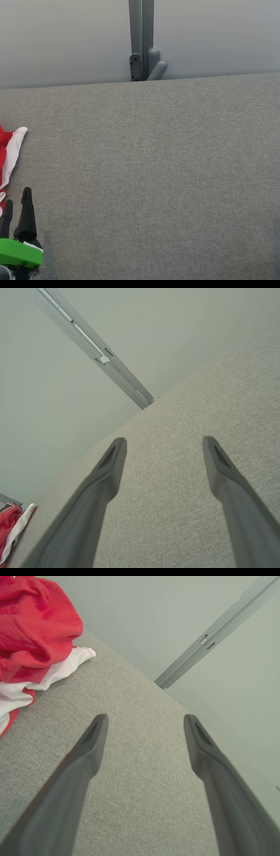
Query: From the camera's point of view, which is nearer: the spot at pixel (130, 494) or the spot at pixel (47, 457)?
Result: the spot at pixel (130, 494)
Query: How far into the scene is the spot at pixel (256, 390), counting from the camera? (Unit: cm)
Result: ~24.2 centimetres
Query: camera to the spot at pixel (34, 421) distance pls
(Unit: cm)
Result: ~78.9 centimetres
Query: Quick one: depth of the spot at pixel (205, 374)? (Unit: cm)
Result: ~36.1 centimetres
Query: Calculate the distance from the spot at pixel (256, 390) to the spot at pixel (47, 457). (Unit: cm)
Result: ~89.1 centimetres
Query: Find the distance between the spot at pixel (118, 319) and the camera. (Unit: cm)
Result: ~59.8 centimetres
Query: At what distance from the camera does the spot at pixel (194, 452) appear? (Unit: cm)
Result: ~24.7 centimetres
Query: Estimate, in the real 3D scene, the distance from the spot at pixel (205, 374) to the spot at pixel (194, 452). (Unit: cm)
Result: ~18.6 centimetres
